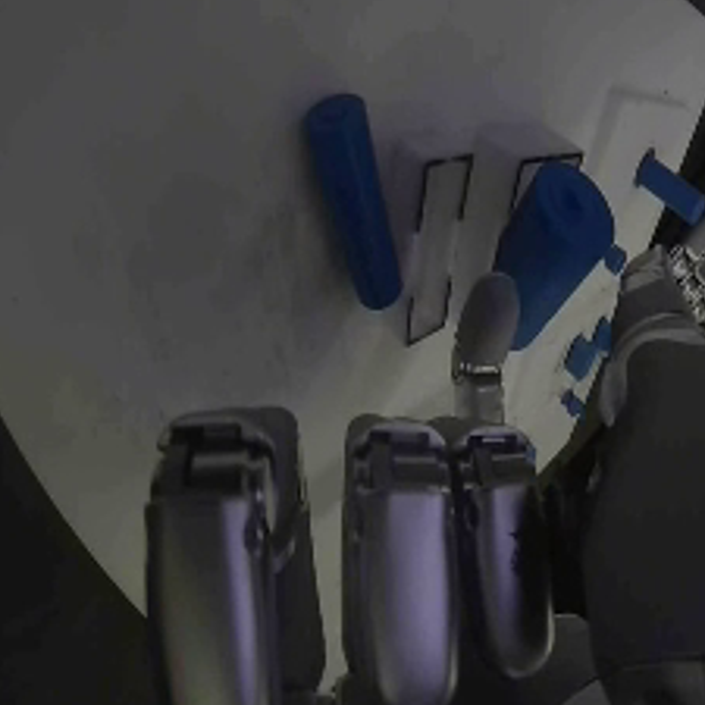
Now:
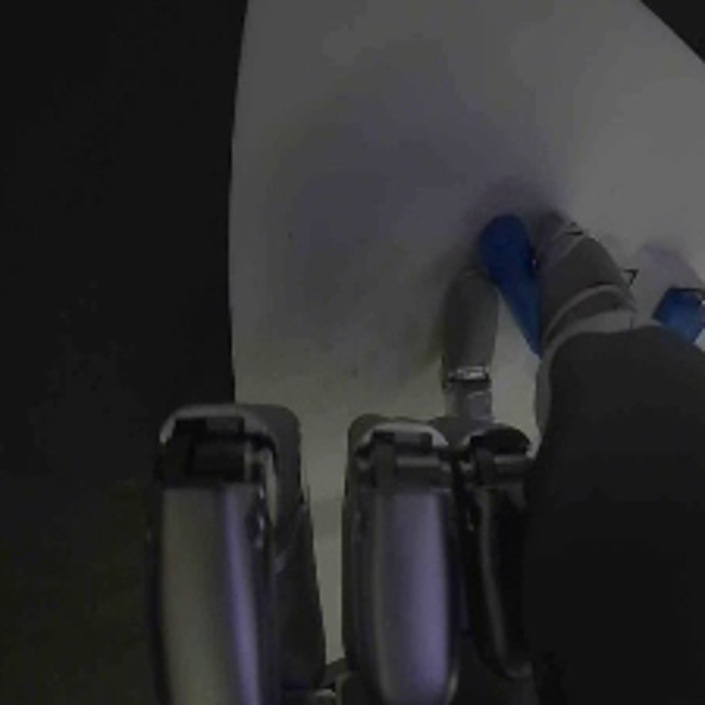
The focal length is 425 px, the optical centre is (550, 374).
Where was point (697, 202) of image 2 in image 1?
[549, 56]
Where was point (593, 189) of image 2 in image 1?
[389, 77]
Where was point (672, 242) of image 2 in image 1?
[530, 114]
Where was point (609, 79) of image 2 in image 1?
out of view
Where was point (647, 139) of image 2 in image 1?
out of view
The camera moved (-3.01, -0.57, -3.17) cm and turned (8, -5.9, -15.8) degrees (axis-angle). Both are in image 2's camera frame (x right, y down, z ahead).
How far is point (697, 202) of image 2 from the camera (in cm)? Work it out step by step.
In image 1: (549, 56)
Lens distortion: too large to triangulate
Depth by eye ≈ 18.5 cm
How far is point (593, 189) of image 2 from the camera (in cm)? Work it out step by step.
In image 1: (389, 77)
Lens distortion: too large to triangulate
Depth by eye ≈ 14.1 cm
